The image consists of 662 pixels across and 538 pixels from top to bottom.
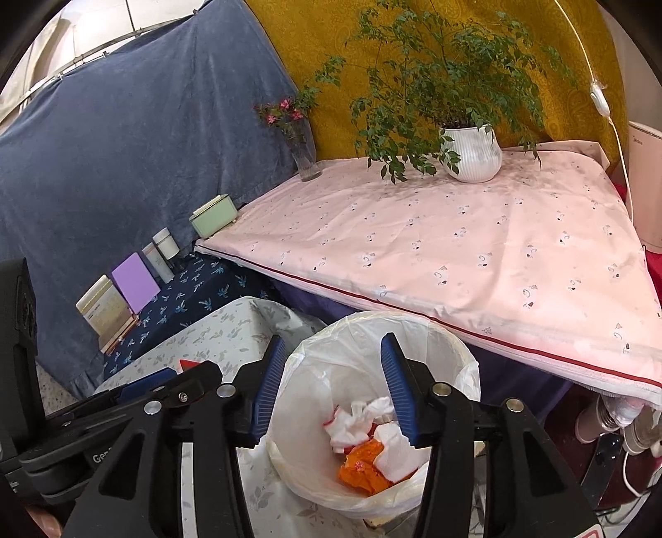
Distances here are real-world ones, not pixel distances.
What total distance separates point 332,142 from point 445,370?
109.9 centimetres

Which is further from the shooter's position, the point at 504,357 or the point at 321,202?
the point at 321,202

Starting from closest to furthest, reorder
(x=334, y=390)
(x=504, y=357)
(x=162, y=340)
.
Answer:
(x=504, y=357) < (x=334, y=390) < (x=162, y=340)

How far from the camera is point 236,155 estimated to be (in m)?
1.036

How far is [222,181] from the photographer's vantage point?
1045 mm

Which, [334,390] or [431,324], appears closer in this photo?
[431,324]

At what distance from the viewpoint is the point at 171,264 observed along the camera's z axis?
3.289 feet

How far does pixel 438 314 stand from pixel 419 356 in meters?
0.090

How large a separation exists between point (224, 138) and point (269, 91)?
0.305 metres

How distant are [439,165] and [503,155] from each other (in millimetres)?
222

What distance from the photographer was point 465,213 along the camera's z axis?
42.8cm

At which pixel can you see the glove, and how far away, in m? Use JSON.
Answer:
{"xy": [352, 422], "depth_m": 0.378}

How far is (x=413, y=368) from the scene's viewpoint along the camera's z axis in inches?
3.63

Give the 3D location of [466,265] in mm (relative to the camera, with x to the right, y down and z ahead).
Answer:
(186, -19, 322)

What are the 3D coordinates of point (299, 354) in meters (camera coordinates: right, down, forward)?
(-0.045, 0.105, 0.340)

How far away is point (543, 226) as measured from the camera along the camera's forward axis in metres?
0.311

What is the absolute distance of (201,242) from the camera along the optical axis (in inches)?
38.66

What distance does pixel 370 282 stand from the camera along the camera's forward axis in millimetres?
364
